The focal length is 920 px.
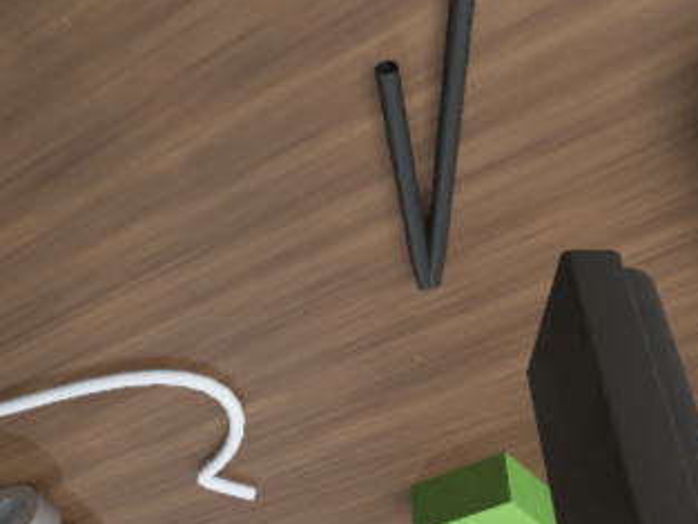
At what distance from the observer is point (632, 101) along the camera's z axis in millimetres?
243

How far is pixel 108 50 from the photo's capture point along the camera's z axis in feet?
0.76

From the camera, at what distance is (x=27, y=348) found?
324mm

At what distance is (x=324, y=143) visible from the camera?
25.4 centimetres

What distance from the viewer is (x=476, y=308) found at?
307 mm

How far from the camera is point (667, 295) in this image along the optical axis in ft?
0.99

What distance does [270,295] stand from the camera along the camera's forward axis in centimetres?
30.2

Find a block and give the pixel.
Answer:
(482,511)
